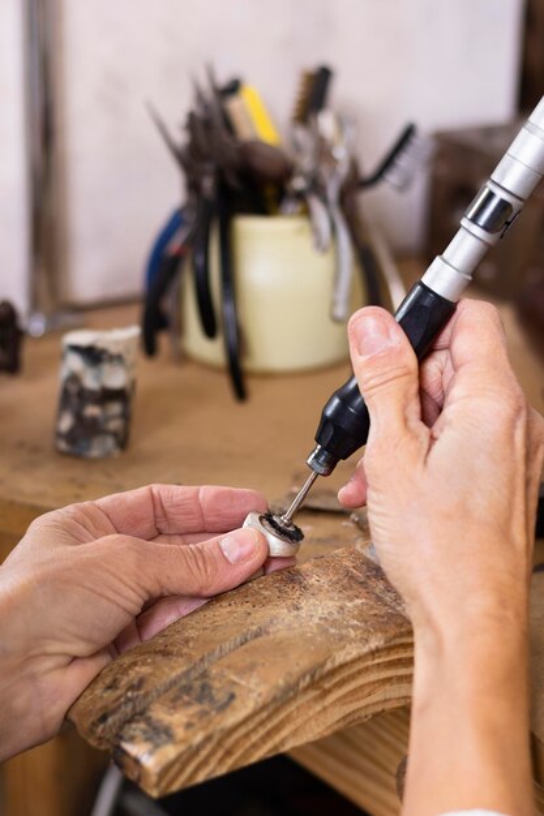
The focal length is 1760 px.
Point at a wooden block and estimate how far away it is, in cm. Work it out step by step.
Pixel: (253, 675)
Edges: (94, 743), (402, 610)
Size in the image = sqrt((402 - 94)**2 + (743 - 610)**2) = 335 px
True size ~ 12.2 cm
Depth = focal length * true size / size in the image = 1760 * 12.2 / 335 = 64.1 cm
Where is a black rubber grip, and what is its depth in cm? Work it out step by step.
Pixel: (348, 398)
Edges: (325, 450), (438, 295)
Size in the image = sqrt((438 - 325)**2 + (450 - 295)**2) = 192 px
True size ~ 7.2 cm
Depth = focal length * true size / size in the image = 1760 * 7.2 / 192 = 66.0 cm
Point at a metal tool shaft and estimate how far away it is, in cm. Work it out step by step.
Pixel: (299, 498)
Edges: (285, 524), (316, 472)
Size in the image = sqrt((316 - 285)**2 + (524 - 472)**2) = 61 px
True size ~ 2.5 cm
Depth = focal length * true size / size in the image = 1760 * 2.5 / 61 = 72.1 cm
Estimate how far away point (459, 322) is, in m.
0.663
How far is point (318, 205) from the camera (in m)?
0.916
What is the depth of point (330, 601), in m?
0.672
